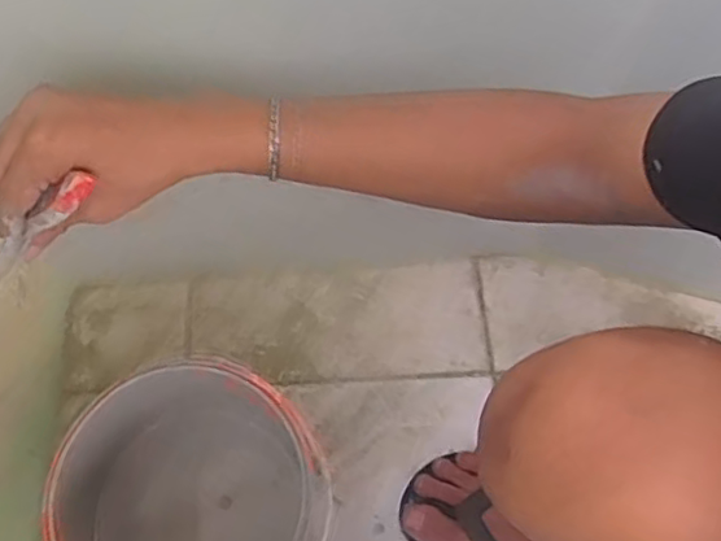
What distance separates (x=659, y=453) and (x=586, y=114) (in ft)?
0.702

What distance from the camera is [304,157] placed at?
1.373ft

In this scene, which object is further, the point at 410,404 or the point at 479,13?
the point at 410,404

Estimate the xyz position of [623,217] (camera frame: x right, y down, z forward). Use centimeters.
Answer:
(14.5, -3.0, 42.1)

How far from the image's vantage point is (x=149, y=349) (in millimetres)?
757

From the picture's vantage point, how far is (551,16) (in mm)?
496

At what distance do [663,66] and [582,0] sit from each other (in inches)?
3.20

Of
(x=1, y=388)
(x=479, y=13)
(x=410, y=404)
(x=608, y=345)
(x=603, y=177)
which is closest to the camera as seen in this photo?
(x=608, y=345)

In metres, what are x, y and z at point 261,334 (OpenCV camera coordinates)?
(-0.100, 0.063, 0.747)

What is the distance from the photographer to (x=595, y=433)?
269mm

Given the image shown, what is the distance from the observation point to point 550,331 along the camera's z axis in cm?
76.1

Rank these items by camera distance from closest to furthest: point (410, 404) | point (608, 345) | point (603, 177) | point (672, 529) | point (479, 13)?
point (672, 529)
point (608, 345)
point (603, 177)
point (479, 13)
point (410, 404)

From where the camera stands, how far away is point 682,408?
26.4 cm

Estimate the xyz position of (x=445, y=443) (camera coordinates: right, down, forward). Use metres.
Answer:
(0.077, 0.158, 0.703)

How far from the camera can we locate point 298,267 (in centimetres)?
77.7

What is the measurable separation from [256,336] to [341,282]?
106 mm

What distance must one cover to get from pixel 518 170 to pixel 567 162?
1.04 inches

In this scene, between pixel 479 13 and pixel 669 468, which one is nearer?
pixel 669 468

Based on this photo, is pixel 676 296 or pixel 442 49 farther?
pixel 676 296

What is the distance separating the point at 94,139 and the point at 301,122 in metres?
0.114

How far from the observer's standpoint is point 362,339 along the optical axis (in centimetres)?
75.3

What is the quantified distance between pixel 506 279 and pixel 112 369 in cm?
41.3

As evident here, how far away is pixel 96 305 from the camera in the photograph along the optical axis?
2.509 feet
